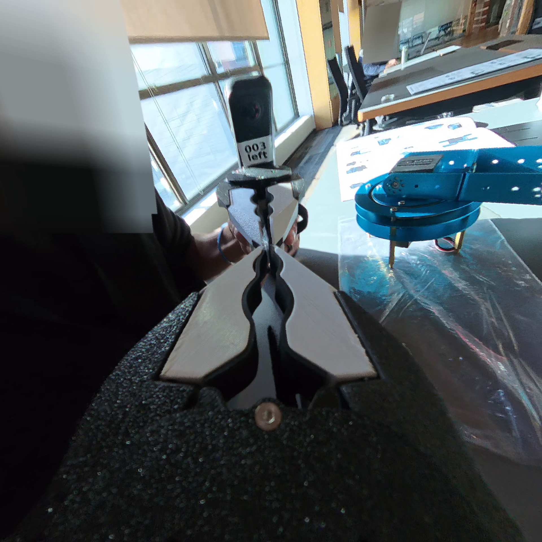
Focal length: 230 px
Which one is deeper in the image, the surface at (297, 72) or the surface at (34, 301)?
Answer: the surface at (297, 72)
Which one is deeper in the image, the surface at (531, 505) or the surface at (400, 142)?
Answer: the surface at (400, 142)
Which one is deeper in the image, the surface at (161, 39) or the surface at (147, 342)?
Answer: the surface at (161, 39)
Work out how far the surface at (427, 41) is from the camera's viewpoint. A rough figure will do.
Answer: 451 cm
